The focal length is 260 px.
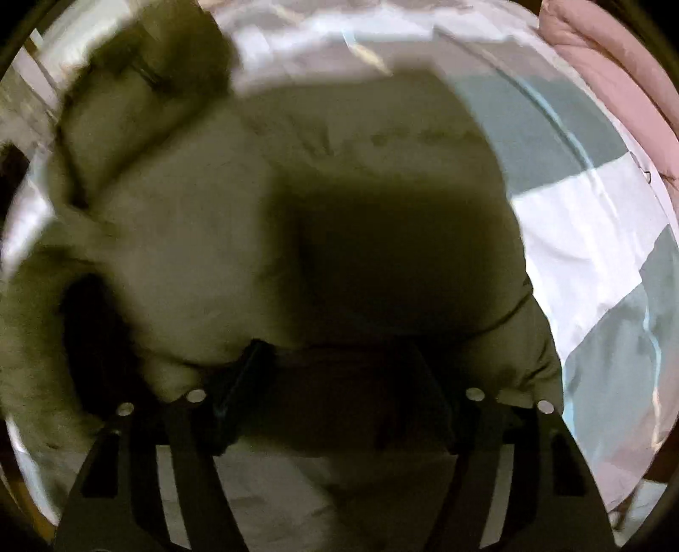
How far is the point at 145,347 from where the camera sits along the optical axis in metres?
0.12

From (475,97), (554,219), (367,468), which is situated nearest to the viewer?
(367,468)

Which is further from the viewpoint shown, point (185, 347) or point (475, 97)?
point (475, 97)

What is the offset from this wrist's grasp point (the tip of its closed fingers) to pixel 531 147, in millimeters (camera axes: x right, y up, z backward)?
(179, 155, -38)

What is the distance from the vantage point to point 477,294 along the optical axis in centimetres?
10.7

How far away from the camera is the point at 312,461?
100mm

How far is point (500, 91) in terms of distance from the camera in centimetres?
18.9

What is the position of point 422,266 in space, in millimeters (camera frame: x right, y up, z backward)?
(38, 5, -110)

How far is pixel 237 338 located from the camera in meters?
0.12

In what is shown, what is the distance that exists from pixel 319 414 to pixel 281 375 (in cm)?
2.5

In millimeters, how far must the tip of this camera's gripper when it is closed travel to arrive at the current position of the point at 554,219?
191

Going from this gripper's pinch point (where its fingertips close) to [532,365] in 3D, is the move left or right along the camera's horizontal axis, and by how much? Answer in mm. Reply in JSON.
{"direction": "right", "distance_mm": 103}

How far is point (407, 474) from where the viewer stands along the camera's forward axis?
0.09m

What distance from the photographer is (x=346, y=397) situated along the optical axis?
10.8 centimetres

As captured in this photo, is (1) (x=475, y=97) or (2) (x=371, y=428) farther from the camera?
(1) (x=475, y=97)

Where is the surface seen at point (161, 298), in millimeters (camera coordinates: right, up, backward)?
(-93, -11, -118)

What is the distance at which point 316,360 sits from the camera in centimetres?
11.5

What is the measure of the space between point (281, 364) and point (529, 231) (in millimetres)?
181

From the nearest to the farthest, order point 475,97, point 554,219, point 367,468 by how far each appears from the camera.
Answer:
point 367,468, point 554,219, point 475,97

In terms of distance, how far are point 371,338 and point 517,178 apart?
0.564 feet

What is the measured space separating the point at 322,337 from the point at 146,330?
0.10m

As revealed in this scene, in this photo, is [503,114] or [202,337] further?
[503,114]

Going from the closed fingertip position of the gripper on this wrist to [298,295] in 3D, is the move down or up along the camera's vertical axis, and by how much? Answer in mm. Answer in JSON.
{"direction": "up", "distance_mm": 28}

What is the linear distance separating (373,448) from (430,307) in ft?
0.23

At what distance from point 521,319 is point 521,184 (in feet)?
0.39

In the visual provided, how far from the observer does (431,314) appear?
10.8 cm

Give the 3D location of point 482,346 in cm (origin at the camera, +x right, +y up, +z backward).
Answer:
(6.7, -3.2, -10.4)
